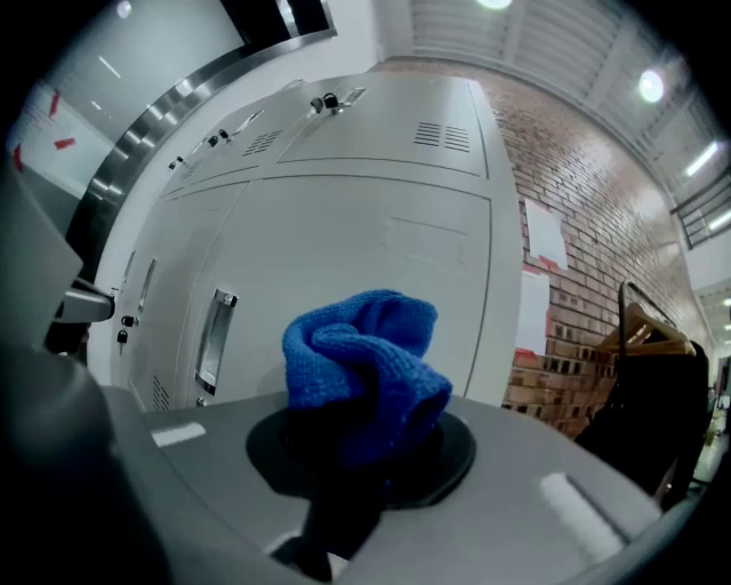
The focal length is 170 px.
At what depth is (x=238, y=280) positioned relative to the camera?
146mm

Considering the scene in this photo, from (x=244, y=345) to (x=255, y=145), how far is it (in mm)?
338

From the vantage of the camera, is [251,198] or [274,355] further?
[251,198]

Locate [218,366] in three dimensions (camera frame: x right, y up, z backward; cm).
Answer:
(-14.1, -7.1, -12.8)

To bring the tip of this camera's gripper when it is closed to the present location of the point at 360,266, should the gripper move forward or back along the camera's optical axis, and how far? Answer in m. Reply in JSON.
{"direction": "forward", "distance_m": 0.022}

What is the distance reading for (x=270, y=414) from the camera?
5.6 cm

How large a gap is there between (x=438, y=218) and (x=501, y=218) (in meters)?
0.059

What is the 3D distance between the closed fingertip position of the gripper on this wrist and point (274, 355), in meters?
0.067

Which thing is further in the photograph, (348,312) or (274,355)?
(274,355)

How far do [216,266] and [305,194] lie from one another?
12.8cm

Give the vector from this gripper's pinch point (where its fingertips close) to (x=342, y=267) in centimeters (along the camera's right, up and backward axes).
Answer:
(-1.2, 7.2, -2.4)

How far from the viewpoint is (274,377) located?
4.63 inches

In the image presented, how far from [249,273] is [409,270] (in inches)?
5.67

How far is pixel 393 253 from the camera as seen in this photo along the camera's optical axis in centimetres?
12.7

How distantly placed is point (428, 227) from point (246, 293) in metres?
0.169

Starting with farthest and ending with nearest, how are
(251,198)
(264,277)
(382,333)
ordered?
(251,198)
(264,277)
(382,333)

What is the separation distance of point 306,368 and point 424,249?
11.0 cm

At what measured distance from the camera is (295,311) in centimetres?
12.8

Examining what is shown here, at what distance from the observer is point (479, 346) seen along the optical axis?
10.1cm

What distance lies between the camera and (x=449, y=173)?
0.458ft

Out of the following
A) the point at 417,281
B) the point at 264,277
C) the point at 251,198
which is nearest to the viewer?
the point at 417,281

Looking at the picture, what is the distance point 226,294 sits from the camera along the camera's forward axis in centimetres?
14.5

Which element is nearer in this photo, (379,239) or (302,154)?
(379,239)

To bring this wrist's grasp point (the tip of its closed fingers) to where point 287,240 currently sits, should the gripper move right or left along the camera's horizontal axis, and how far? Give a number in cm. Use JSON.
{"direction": "left", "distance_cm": 6.6}

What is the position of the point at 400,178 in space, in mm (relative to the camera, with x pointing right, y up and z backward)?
(33, 108, -145)

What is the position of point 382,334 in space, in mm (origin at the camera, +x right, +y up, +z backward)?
(9, -24, -97)

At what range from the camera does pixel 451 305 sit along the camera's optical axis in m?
0.111
